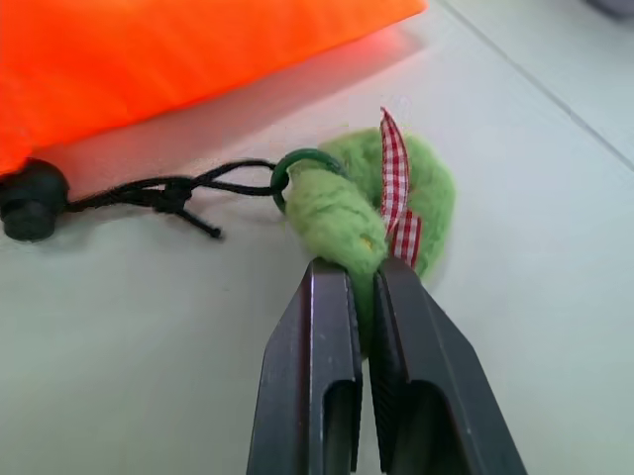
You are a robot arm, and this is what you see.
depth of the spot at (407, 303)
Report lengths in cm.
The z-distance from the camera to the spot at (407, 303) is 7.0cm.
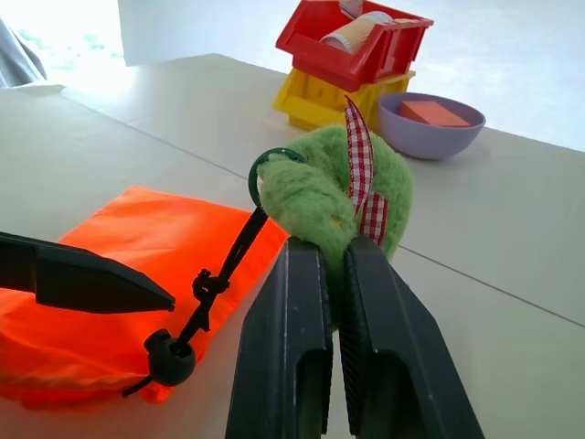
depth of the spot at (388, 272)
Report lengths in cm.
The z-distance from the camera to the spot at (388, 272) is 7.3cm.
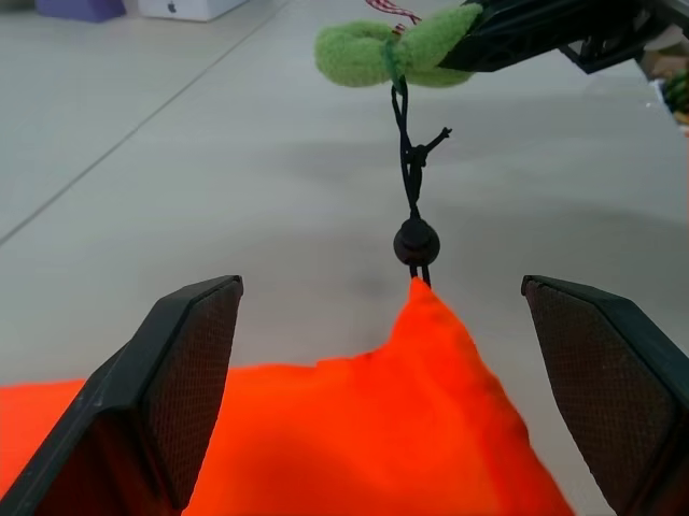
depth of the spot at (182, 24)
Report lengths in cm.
The z-distance from the camera to the spot at (182, 24) is 50.4cm.
